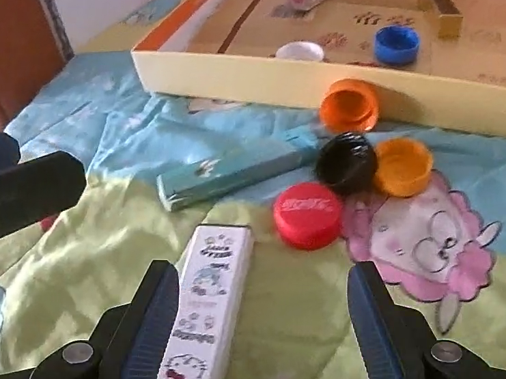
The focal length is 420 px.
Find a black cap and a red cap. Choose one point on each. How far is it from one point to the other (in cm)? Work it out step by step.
Black cap: pixel (346, 163), depth ≈ 19.1 cm
Red cap: pixel (308, 216), depth ≈ 17.6 cm
Offset across the image ≈ 2.9 cm
Depth offset = 19.1 − 17.6 = 1.5 cm
Total distance = √(offset across the image² + depth offset²) = √(2.9² + 1.5²) = 3.3 cm
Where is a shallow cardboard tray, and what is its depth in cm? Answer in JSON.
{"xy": [240, 87], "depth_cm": 24.7}
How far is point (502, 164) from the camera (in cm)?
19.4
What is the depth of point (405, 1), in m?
0.332
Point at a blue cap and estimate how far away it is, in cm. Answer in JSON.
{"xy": [397, 46], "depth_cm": 27.3}
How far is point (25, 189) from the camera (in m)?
0.111
